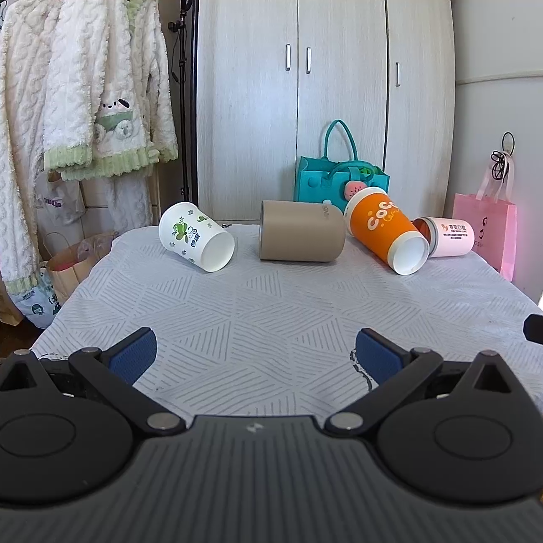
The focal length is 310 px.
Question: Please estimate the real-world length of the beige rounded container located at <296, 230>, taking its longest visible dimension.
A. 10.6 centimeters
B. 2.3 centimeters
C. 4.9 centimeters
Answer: A. 10.6 centimeters

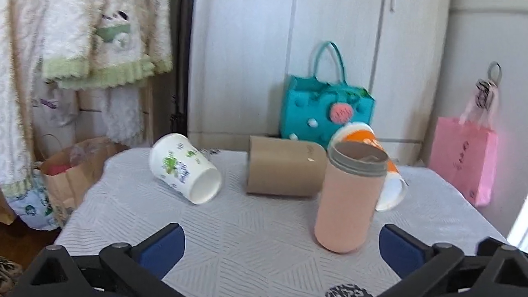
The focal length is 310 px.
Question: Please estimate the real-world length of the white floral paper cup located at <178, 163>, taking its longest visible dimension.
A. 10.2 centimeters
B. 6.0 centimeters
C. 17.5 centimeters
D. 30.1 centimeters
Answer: A. 10.2 centimeters

